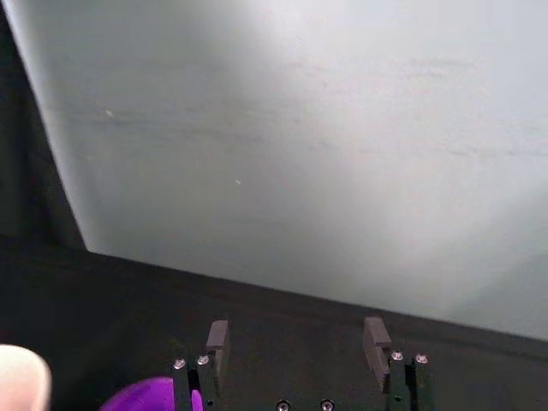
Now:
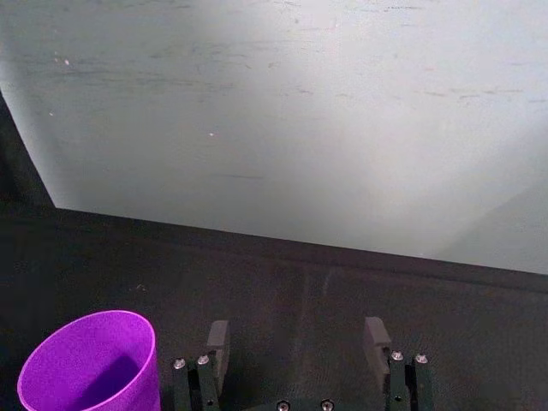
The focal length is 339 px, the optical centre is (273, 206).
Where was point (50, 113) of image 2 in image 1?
[90, 157]
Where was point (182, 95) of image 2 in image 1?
[213, 145]
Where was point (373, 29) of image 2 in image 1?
[396, 93]
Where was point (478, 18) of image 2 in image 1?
[496, 86]
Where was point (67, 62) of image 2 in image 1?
[109, 112]
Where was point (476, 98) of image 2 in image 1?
[497, 159]
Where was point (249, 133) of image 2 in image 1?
[275, 182]
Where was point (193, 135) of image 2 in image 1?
[221, 182]
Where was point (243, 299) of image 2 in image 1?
[272, 357]
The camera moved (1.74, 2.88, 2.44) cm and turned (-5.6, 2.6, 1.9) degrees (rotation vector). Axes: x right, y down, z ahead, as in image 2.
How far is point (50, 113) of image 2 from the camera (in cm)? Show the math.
Match in image 1: (90, 157)
Lens distortion: small
Without the rotation = (90, 157) rotated by (5.6, -2.6, -1.9) degrees = (64, 127)
Parallax in x = 64 - 50 = 14 px
Pixels from centre = 64 - 273 = -209 px
Depth = (focal length * move right - pixels from centre * move ahead) / parallax = (339 * 1.74 - (-209) * 2.44) / 14 = (589.86 - (-509.96)) / 14 = 1099.82 / 14 = 78.6 cm
